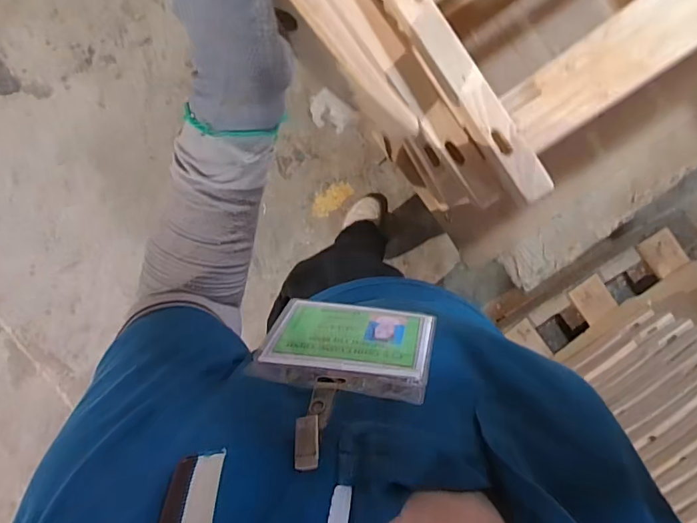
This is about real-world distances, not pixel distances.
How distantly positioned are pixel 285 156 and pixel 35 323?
3.069 feet

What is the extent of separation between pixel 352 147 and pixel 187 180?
3.575ft

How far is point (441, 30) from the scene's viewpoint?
1.442 feet

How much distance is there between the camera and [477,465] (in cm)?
24.5

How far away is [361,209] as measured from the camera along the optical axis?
1.350 meters

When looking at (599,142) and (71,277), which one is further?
(71,277)

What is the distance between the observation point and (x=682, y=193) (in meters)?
1.318

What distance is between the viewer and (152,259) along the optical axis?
353mm

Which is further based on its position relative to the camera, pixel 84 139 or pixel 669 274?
pixel 84 139

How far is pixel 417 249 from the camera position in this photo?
139.0cm

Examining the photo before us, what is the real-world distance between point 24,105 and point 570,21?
1.497 meters

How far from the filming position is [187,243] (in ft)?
1.103

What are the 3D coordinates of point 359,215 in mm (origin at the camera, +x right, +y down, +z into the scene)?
(33, -134, 1352)

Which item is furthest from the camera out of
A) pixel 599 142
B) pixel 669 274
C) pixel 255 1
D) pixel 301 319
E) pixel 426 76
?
pixel 669 274

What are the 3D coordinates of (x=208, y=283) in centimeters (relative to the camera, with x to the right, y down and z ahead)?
(-10.5, 1.6, 35.8)

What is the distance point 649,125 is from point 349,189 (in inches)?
33.68

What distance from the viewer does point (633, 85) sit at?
0.431m

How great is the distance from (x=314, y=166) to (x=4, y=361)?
113.9 cm

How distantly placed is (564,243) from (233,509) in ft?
1.991

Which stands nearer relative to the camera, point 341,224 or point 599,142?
point 599,142

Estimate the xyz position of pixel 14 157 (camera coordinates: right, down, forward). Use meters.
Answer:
(-0.996, -0.312, 1.443)

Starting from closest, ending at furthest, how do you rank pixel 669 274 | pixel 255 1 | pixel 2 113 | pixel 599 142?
pixel 255 1, pixel 599 142, pixel 669 274, pixel 2 113

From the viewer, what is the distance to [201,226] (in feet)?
1.087
